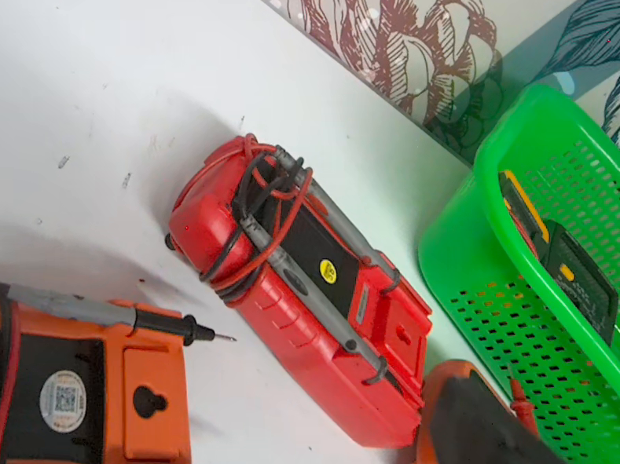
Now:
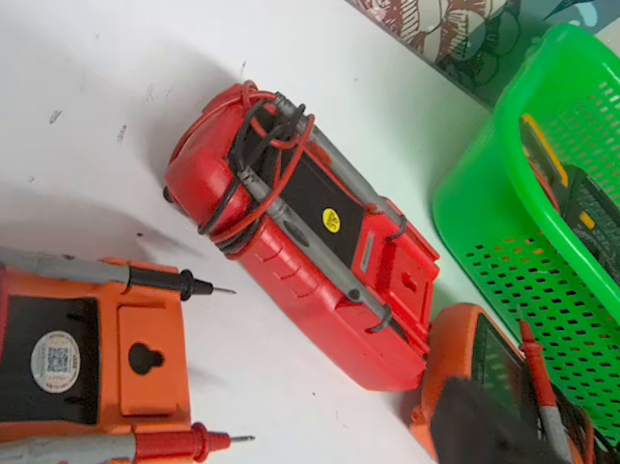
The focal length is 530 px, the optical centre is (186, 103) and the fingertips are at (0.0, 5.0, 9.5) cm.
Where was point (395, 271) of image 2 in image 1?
[390, 324]
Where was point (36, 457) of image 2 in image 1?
out of view
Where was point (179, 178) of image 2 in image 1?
[182, 226]
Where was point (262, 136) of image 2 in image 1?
[263, 186]
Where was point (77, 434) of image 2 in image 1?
out of view
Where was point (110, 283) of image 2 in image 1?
[117, 325]
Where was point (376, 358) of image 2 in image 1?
[371, 411]
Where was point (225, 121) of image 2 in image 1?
[227, 171]
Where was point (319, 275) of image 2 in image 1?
[317, 324]
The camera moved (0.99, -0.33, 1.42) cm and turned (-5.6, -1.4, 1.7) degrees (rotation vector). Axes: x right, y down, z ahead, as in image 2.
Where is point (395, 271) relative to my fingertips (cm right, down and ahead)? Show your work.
Same point in image 1: (390, 324)
Lens distortion: small, but non-square pixels can throw off triangulation
Estimated depth ≈ 28.7 cm
Right of the camera ≈ 11.3 cm
Down from the camera ≈ 8.5 cm
Offset = (right, down, depth) - fingertips = (11.3, 8.5, 28.7) - (0.0, 5.0, 9.5) = (11.3, 3.5, 19.2) cm
Between the fingers? no
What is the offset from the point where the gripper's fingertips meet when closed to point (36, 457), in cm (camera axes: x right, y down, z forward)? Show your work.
Same point in image 1: out of view, so can't triangulate
Estimated depth ≈ 17.3 cm
Right of the camera ≈ -4.9 cm
Down from the camera ≈ 10.8 cm
Offset = (right, down, depth) - fingertips = (-4.9, 10.8, 17.3) - (0.0, 5.0, 9.5) = (-4.9, 5.8, 7.8) cm
Between the fingers? no
